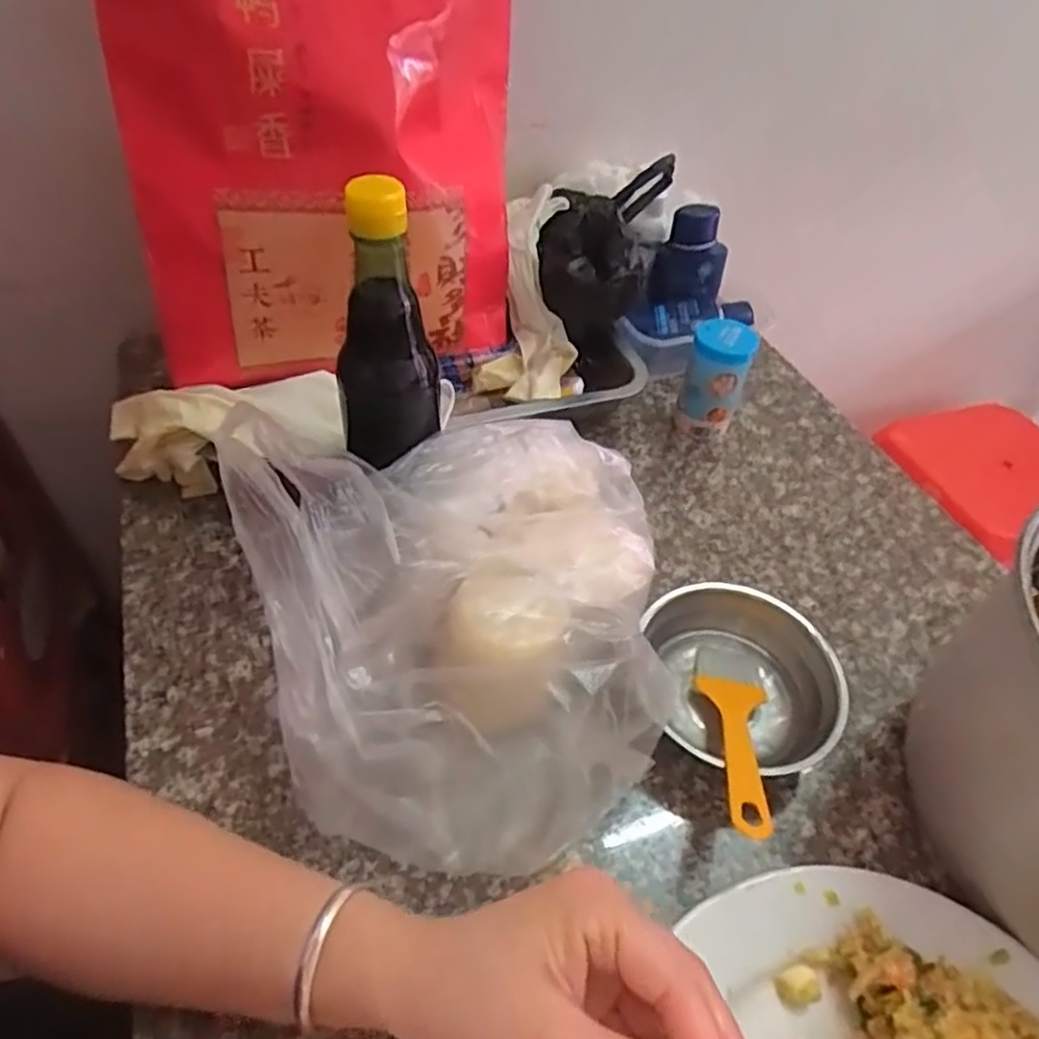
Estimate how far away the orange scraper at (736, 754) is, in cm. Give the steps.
Edge pixels: (723, 678), (768, 837)
Physical span ≈ 9.0 cm
Span in the image = √((768 - 723)² + (837 - 678)²) = 165 px
Focal length ≈ 710 px
Depth = focal length × physical span / span in the image = 710 × 9.0 / 165 = 38.7 cm
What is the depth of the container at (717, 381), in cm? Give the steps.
Edge pixels: (731, 319), (704, 430)
Physical span ≈ 9.5 cm
Span in the image = √((731 - 704)² + (430 - 319)²) = 114 px
Depth = focal length × physical span / span in the image = 710 × 9.5 / 114 = 59.2 cm
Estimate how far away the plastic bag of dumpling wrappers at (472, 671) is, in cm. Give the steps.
Edge pixels: (448, 429), (448, 874)
Physical span ≈ 24.9 cm
Span in the image = 874 - 429 = 445 px
Depth = focal length × physical span / span in the image = 710 × 24.9 / 445 = 39.7 cm
